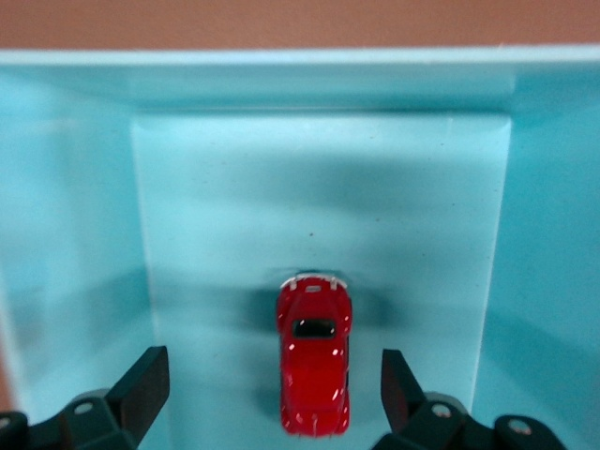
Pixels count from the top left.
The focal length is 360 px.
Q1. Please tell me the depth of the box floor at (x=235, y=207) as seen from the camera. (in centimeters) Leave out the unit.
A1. 22.1

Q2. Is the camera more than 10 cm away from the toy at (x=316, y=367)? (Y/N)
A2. Y

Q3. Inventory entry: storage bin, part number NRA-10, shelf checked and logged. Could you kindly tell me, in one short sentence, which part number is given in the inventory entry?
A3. The part number given is NRA-10.

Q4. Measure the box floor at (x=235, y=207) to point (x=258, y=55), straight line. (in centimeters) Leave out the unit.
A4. 12.6

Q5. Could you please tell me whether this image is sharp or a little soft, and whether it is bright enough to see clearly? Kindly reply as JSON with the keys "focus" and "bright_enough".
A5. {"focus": "a little soft", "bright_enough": true}

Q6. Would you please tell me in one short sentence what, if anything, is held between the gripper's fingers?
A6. The gripper's fingers are open and don't appear to be holding anything.

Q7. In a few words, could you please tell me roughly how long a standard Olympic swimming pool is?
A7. 50 metres long.

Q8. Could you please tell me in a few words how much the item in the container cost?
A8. Sorry, I can't tell its price.

